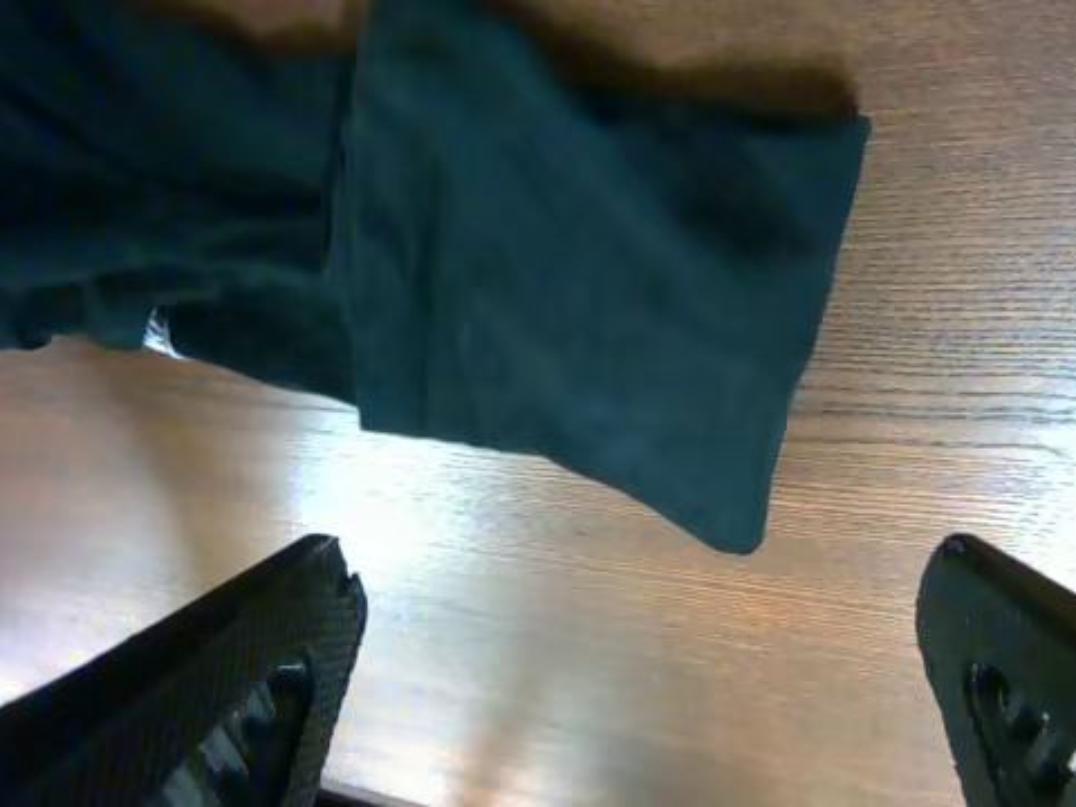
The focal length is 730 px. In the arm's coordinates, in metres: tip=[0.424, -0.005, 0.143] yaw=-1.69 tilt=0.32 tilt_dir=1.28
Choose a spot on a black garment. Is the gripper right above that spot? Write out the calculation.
Black garment: at (512, 256)
Going straight down, the gripper lands at: (786, 346)
Offset right in the picture ≈ -0.091 m
Offset up in the picture ≈ 0.024 m
Picture right, in the arm's axes = (cos(yaw), sin(yaw)) = (cos(-1.69), sin(-1.69)) = (-0.119, -0.993)
Picture up, in the arm's axes = (-sin(yaw), cos(yaw)) = (0.993, -0.119)
Move = offset right × picture right + offset up × picture up = -0.091 × (-0.119, -0.993) + 0.024 × (0.993, -0.119) = (0.035, 0.088) m
Target = tip + move = (0.424, -0.005) + (0.035, 0.088) = (0.459, 0.083) m
Length of the move = √(0.035² + 0.088²) = 0.095 m
Lined up (within 0.02 m)? 0.095 ≥ 0.02, so no
